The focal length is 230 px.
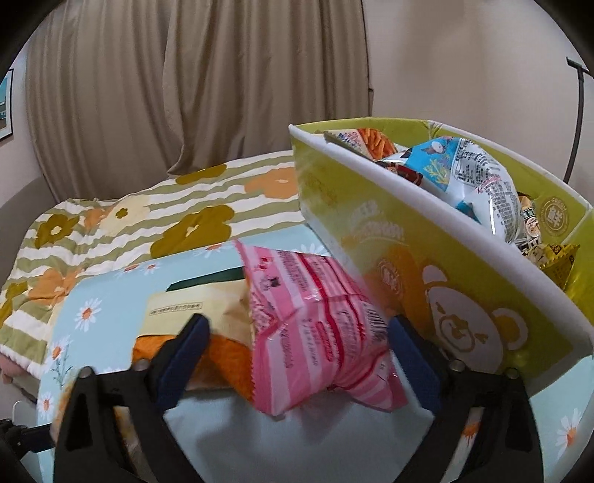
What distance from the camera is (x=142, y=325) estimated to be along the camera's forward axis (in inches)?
5.02

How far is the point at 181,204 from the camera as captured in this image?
82.9 centimetres

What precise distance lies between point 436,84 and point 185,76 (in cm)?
119.6

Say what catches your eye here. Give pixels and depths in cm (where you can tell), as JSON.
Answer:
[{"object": "pink striped snack bag", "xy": [316, 327]}, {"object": "yellow-green cardboard box", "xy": [464, 297], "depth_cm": 7.3}]

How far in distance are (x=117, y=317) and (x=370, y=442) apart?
0.901 feet

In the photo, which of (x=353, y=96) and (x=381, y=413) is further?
(x=353, y=96)

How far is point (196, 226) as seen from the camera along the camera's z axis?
67.0 cm

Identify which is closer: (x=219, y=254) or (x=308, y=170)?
(x=308, y=170)

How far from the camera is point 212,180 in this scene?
0.97 meters

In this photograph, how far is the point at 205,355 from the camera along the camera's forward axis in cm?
11.2

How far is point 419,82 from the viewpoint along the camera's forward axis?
29.76 inches

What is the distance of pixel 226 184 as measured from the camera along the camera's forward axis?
3.065 feet

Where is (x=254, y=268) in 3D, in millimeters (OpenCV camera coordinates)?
(-25, 16, 135)

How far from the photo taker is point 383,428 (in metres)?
0.11

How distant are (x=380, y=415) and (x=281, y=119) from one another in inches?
54.29

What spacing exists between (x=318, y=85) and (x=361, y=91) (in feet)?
0.85

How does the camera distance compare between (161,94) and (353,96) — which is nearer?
(161,94)

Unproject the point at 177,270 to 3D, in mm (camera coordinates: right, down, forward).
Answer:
(-147, 34, 253)
